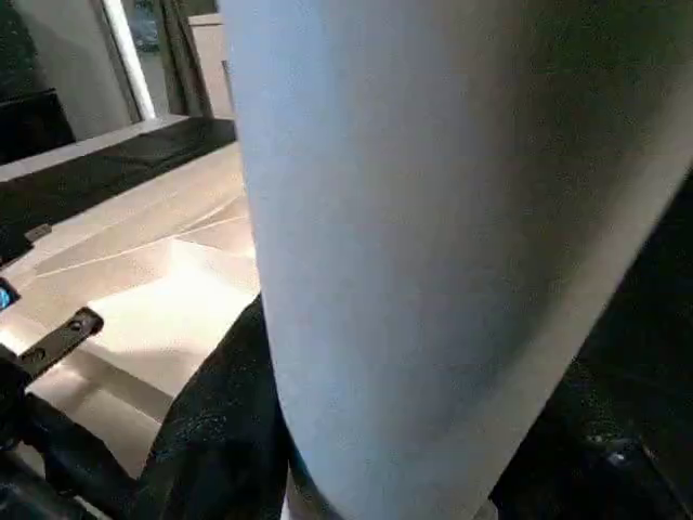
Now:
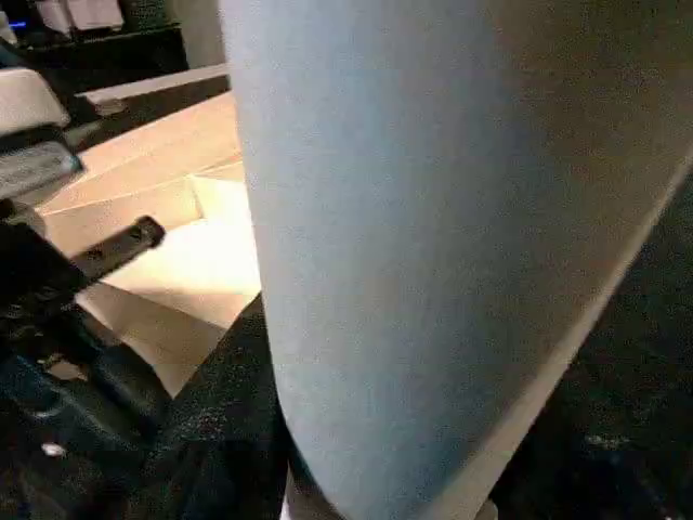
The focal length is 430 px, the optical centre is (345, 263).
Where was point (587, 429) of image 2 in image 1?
on the gripper
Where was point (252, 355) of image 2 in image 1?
on the gripper
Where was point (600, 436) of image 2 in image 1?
on the gripper
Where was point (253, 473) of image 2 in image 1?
on the gripper
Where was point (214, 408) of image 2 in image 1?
on the gripper
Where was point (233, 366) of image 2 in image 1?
on the gripper
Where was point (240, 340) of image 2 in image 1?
on the gripper
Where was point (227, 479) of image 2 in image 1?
on the gripper
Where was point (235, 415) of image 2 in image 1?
on the gripper
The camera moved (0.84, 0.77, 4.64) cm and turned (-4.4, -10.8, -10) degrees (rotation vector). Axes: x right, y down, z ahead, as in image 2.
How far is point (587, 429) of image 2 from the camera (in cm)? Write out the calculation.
Same point in image 1: it moves with the camera, so can't triangulate
Estimated depth: about 7.1 cm
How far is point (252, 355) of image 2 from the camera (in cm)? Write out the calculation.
Same point in image 1: it moves with the camera, so can't triangulate
Estimated depth: about 8.5 cm
